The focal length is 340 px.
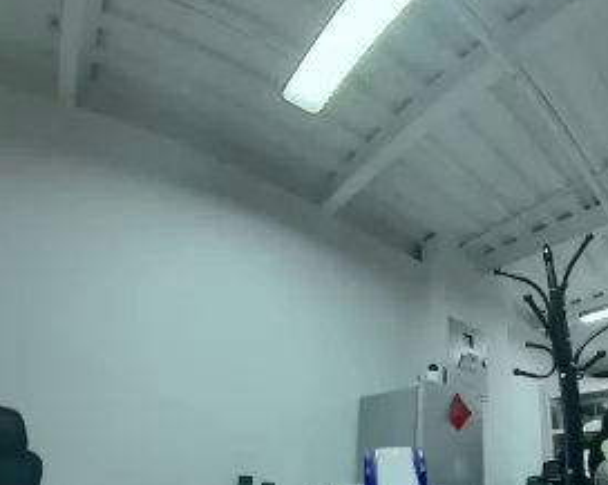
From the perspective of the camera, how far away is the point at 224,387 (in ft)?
4.744

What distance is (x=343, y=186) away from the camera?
2.063 m

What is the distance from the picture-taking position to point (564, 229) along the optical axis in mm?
2044

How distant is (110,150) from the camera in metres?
1.759

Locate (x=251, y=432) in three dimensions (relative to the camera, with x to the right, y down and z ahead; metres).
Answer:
(-0.273, 0.842, 1.386)

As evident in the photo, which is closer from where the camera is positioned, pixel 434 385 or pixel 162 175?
pixel 434 385

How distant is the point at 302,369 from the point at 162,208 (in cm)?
107.5

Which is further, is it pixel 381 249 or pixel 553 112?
pixel 381 249

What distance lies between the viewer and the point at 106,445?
3.683 feet

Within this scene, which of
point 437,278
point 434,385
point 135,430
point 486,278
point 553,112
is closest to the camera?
point 135,430

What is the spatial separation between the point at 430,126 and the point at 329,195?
30.39 inches

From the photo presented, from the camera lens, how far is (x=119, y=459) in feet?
3.660

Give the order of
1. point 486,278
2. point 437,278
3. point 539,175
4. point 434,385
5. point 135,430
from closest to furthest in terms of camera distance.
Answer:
point 135,430 → point 434,385 → point 539,175 → point 437,278 → point 486,278

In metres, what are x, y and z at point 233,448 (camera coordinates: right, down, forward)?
(-0.351, 0.879, 1.317)

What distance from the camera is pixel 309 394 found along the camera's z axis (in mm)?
1602

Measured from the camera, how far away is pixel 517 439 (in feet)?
7.218

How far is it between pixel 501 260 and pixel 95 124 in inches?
111.12

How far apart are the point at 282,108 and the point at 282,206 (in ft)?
1.793

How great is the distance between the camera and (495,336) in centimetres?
228.6

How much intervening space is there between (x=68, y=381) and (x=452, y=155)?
2.212 m

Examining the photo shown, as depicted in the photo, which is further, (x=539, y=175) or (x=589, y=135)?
(x=539, y=175)

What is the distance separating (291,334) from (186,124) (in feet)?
4.418

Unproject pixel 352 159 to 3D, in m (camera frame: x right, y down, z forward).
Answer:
(0.274, -0.500, 2.087)
